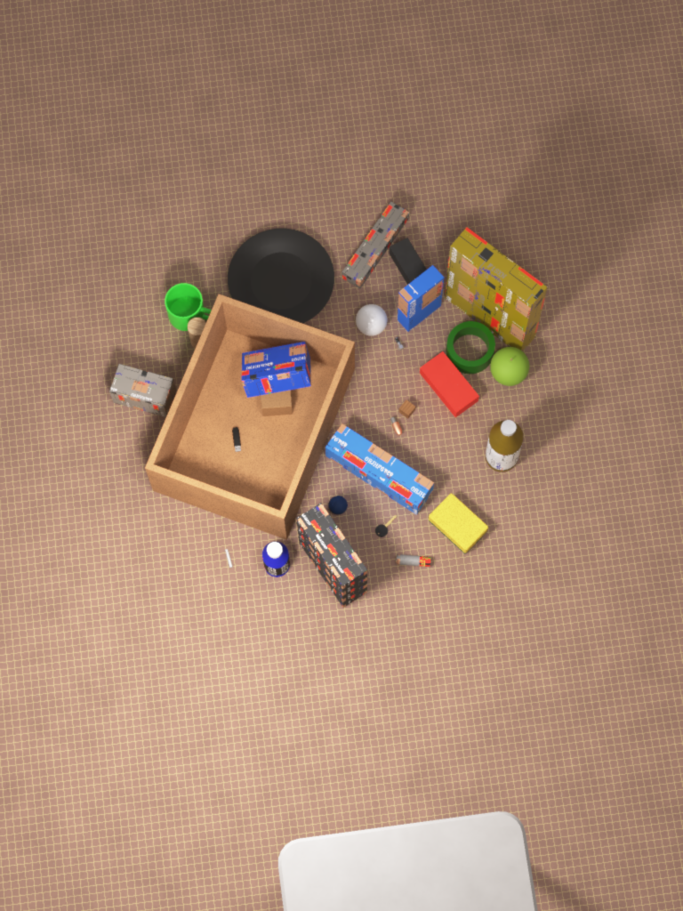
<question>need distance the bottle at (276, 559) to the block at (449, 384)</question>
<answer>0.54 m</answer>
<question>Before I go further, how long is the block at (449, 384)?</question>
<answer>0.13 m</answer>
<question>Say the depth of the box at (494, 290).</question>
<answer>4.11 m</answer>
